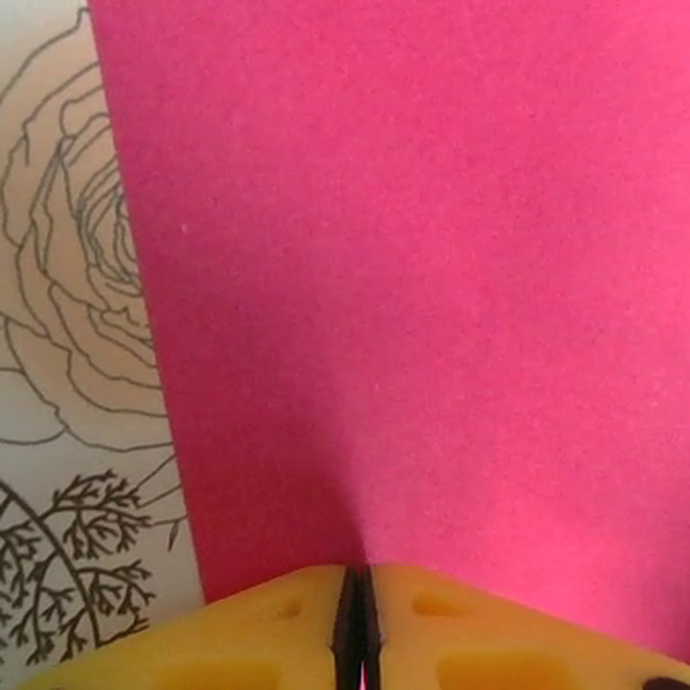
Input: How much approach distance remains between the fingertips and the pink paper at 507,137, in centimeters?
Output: About 1.2 cm
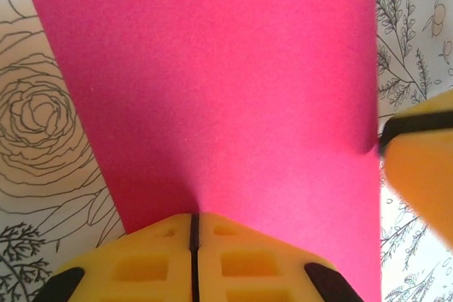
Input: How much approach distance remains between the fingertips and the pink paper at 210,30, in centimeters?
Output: About 1.3 cm
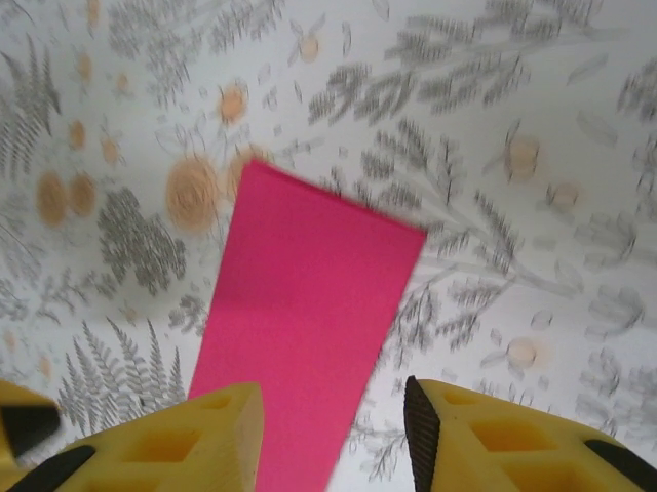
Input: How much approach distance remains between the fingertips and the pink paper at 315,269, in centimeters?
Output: About 8.8 cm
